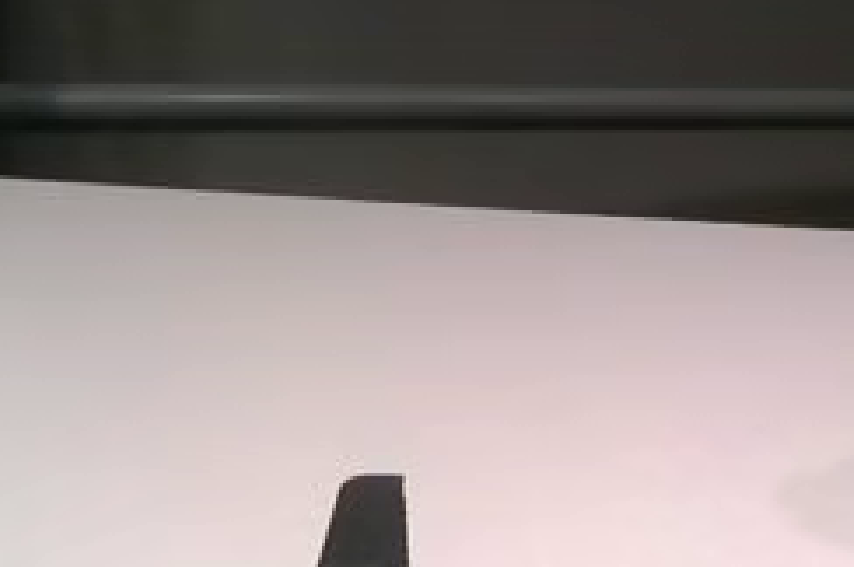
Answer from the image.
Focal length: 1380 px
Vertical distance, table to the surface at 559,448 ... 0 mm
